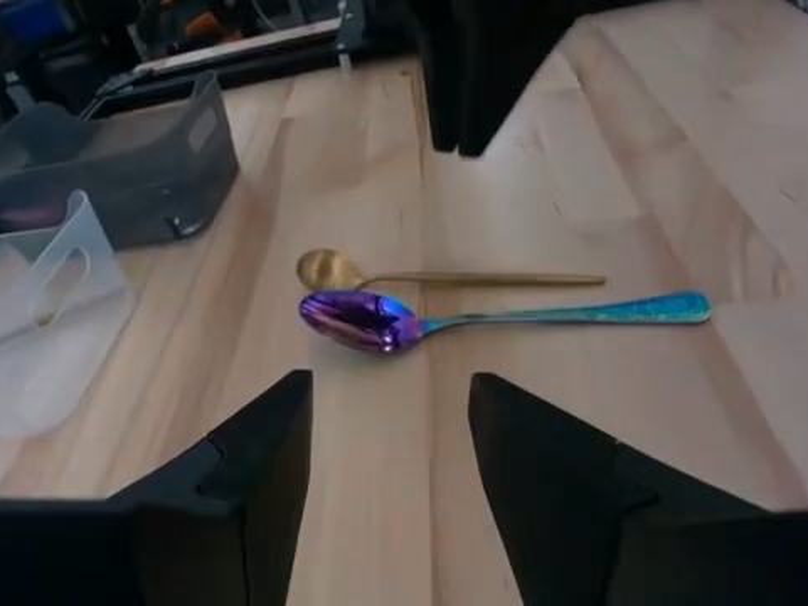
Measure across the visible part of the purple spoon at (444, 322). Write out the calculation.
True size ~ 19.6 cm
Endpoints: (307, 322), (701, 322)
Apparent size = 701 - 307 = 394 px
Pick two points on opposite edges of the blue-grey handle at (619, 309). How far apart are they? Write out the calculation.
True size ~ 12.3 cm
Endpoints: (458, 315), (708, 307)
Apparent size = sqrt((708 - 458)**2 + (315 - 307)**2) = 250 px
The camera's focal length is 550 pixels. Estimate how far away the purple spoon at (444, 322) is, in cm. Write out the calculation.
Distance = focal length * true size / apparent size = 550 * 19.6 / 394 = 27.4 cm
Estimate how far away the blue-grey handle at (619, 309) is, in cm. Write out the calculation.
Distance = focal length * true size / apparent size = 550 * 12.3 / 250 = 27.1 cm
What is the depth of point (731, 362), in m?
0.24
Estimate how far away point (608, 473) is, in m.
0.07
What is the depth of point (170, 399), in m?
0.31
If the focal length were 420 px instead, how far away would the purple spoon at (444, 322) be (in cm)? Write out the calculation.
Distance = focal length * true size / apparent size = 420 * 19.6 / 394 = 20.9 cm
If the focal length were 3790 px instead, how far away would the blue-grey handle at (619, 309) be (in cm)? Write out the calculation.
Distance = focal length * true size / apparent size = 3790 * 12.3 / 250 = 186.5 cm
